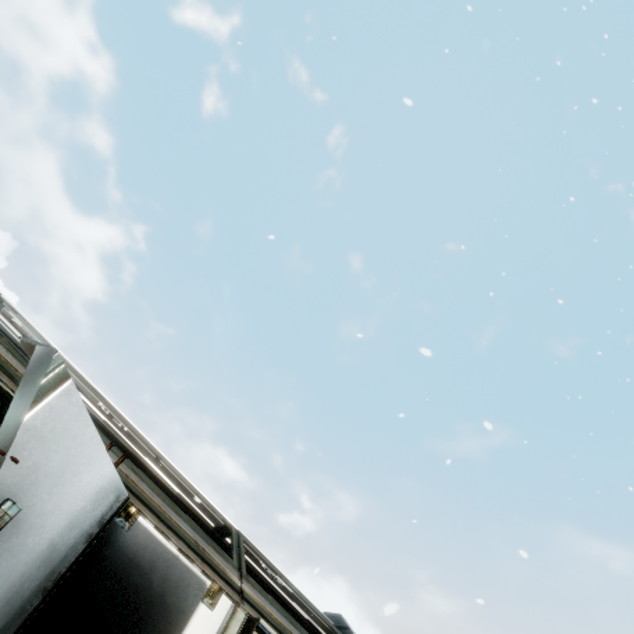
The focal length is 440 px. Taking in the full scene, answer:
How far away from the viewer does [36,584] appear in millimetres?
2612

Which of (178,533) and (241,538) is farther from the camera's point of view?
(241,538)

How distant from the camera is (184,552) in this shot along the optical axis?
3687mm

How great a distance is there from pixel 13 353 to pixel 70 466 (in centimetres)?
154

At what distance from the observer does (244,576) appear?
170 inches

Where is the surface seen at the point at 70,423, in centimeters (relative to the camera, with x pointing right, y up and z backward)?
(-155, -68, -264)

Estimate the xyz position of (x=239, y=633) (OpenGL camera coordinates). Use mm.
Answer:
(-665, -2679, -3581)

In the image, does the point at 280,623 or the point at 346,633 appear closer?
the point at 280,623

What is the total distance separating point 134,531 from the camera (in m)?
3.31

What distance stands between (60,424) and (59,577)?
3.66 feet

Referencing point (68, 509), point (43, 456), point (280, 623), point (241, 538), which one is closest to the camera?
point (43, 456)

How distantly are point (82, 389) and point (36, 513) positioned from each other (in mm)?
3741

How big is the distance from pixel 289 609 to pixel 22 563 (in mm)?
4255

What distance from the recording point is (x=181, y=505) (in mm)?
5258

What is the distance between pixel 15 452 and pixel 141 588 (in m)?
1.61

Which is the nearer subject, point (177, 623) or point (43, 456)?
point (43, 456)

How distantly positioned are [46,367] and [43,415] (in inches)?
11.1

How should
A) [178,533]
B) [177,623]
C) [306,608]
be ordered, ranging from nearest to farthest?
1. [177,623]
2. [178,533]
3. [306,608]

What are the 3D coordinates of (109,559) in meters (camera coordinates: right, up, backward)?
(-1.56, -1.82, -3.12)

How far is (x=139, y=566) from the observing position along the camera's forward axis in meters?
3.25

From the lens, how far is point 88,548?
117 inches

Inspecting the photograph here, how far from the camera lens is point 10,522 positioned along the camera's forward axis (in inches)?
93.1

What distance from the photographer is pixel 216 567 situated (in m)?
3.97
